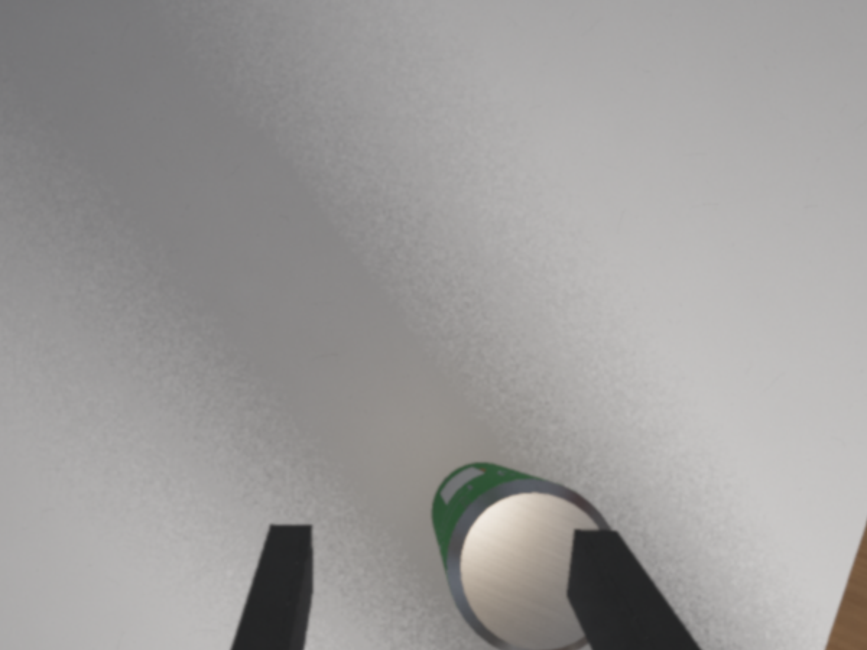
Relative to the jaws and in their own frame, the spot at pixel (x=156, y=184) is 0.144m to the left, 0.088m up and 0.237m forward.
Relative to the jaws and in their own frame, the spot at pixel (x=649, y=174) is 0.136m to the right, 0.094m up and 0.222m forward.
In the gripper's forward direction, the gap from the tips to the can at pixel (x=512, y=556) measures 0.033m.
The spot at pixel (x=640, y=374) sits 0.218m from the gripper's fingertips.
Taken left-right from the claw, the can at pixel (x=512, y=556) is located 0.025m to the right.
